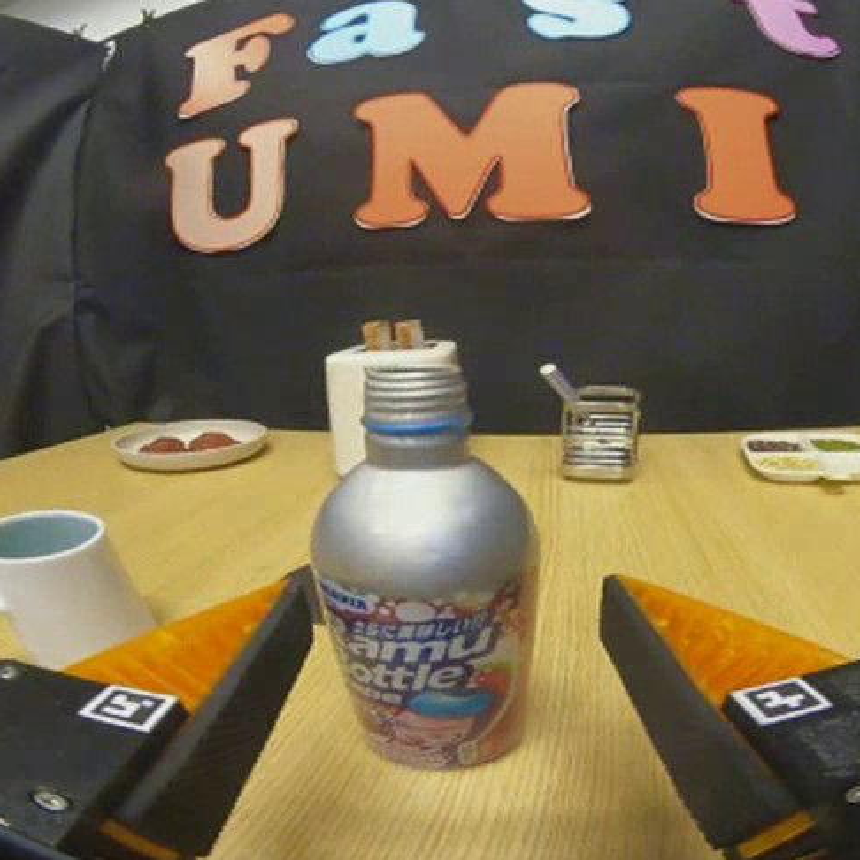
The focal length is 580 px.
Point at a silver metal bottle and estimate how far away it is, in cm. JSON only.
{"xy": [423, 563], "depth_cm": 15.7}
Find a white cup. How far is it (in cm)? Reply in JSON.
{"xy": [46, 586], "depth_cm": 22.3}
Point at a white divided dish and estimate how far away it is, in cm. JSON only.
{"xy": [818, 453], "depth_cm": 58.3}
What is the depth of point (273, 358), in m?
0.976
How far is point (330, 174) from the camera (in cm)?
88.8
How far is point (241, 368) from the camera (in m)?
0.994
